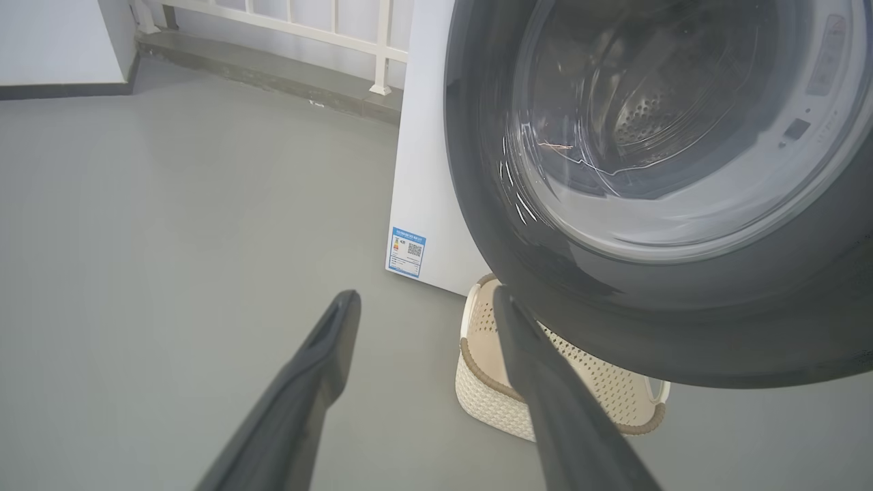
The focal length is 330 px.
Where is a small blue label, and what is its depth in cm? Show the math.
Position in the image: (407, 243)
Endpoints: (389, 249), (422, 256)
Apparent size = sqrt((422 - 389)**2 + (256 - 249)**2) = 34 px
True size ~ 6.2 cm
Distance = focal length * true size / apparent size = 330 * 6.2 / 34 = 60.2 cm
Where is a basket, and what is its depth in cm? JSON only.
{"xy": [492, 403], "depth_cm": 41.4}
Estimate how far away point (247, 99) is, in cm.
121.5
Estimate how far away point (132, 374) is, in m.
0.434
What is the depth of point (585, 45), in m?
0.384
